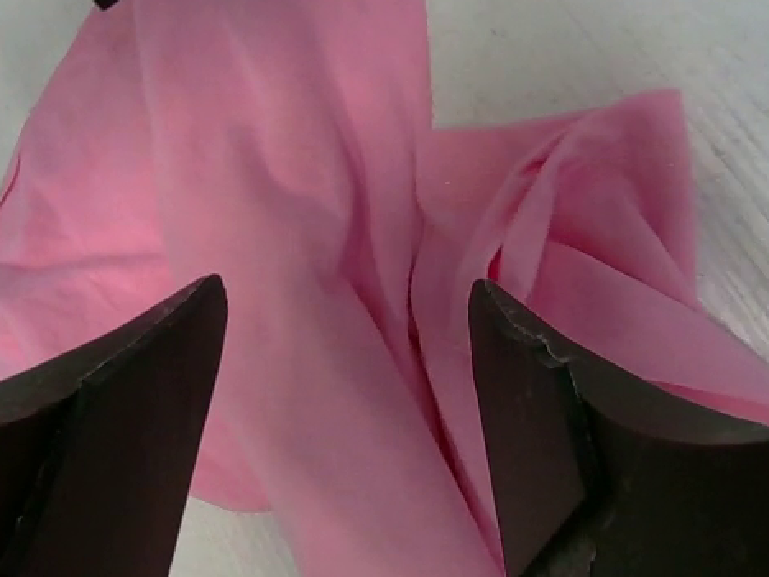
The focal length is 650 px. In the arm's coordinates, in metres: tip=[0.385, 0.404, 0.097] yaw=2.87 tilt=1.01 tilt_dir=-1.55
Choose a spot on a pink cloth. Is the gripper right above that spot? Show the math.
Pink cloth: pixel (229, 125)
Where the gripper would land: (428, 285)
Error right in the image: about -0.066 m
Error up in the image: about 0.052 m
Image right, in the arm's axes = (cos(yaw), sin(yaw)) = (cos(2.87), sin(2.87)) = (-0.963, 0.268)
Image up, in the arm's axes = (-sin(yaw), cos(yaw)) = (-0.268, -0.963)
Move = error right * image right + error up * image up = -0.066 * (-0.963, 0.268) + 0.052 * (-0.268, -0.963) = (0.050, -0.068) m
Target = tip + move = (0.385, 0.404) + (0.050, -0.068) = (0.435, 0.336) m
Distance to move = sqrt(0.050^2 + (-0.068)^2) = 0.084 m
Lined up (within 0.02 m)? 0.084 >= 0.02, so no
